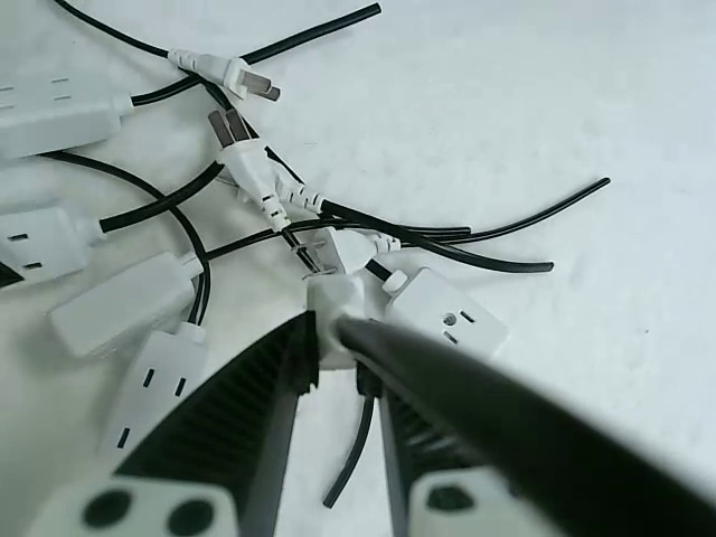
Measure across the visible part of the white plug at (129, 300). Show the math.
Actual size ≈ 2.4 cm
Endpoints: (115, 276), (146, 330)
Apparent size = √((146 − 115)² + (330 − 276)²) = 62 px
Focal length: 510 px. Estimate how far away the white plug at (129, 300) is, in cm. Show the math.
Depth = focal length × actual size ÷ apparent size = 510 × 2.4 ÷ 62 = 19.7 cm
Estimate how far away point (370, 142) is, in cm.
26.1
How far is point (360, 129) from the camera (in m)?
0.263
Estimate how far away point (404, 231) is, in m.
0.240
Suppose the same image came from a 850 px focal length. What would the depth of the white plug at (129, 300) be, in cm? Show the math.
Depth = focal length × actual size ÷ apparent size = 850 × 2.4 ÷ 62 = 32.9 cm
